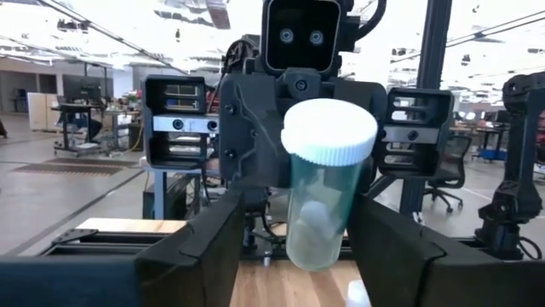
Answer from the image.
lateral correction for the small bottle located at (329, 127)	8 mm to the right
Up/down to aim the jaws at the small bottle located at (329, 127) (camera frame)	up
